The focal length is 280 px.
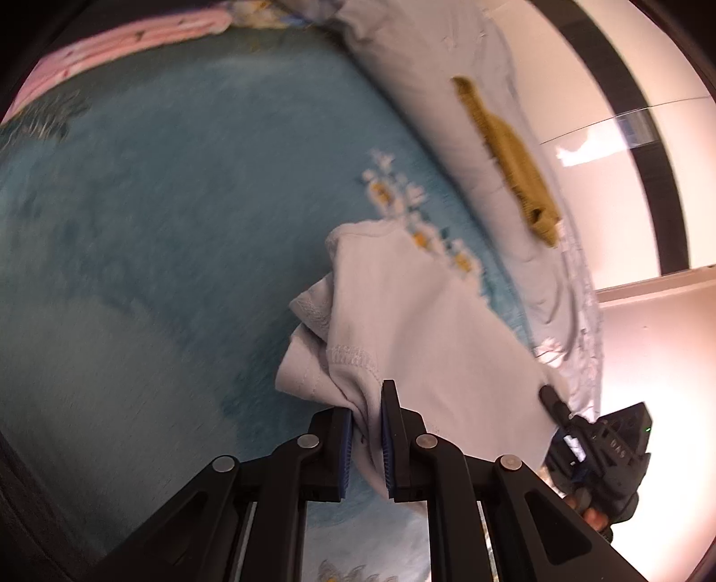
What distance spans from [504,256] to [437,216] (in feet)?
0.517

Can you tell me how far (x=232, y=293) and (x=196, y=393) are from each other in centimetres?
8.7

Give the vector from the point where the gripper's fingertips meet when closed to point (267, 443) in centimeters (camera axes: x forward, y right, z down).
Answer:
(7.6, -8.0, 7.6)

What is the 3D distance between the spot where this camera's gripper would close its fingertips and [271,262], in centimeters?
15.5

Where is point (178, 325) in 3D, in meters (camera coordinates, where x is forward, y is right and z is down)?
(0.181, -0.143, 0.009)

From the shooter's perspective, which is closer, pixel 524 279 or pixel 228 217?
pixel 228 217

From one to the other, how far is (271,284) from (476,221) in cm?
36.9

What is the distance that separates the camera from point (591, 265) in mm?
1284

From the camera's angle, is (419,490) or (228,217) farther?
(228,217)

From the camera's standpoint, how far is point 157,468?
0.481 ft

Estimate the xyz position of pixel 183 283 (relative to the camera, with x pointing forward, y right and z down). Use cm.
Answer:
(18.7, -14.3, -2.4)

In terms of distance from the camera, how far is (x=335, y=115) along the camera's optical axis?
12.39 inches

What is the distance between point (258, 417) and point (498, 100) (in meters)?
1.091

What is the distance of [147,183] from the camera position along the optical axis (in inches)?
6.66

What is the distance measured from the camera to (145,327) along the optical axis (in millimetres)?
163

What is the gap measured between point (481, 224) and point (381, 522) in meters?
0.462

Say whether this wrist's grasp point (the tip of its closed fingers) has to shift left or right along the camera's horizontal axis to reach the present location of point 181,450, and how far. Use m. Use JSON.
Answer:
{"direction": "left", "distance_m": 0.142}

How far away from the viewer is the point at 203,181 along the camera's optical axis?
0.666 ft

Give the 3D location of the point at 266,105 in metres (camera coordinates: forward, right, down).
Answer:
(0.250, -0.117, -0.253)

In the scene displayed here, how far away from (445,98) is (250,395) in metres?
0.521

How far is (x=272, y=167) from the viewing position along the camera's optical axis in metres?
0.249

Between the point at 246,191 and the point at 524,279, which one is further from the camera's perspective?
the point at 524,279

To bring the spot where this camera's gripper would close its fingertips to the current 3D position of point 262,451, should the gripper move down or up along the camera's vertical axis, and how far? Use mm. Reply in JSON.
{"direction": "down", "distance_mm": 82}

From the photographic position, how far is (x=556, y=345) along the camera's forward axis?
0.576 meters

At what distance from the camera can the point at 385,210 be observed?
1.085ft

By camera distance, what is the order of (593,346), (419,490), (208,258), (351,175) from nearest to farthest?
(419,490), (208,258), (351,175), (593,346)

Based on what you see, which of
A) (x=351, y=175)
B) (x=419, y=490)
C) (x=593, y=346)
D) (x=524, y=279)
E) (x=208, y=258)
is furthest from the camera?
(x=593, y=346)
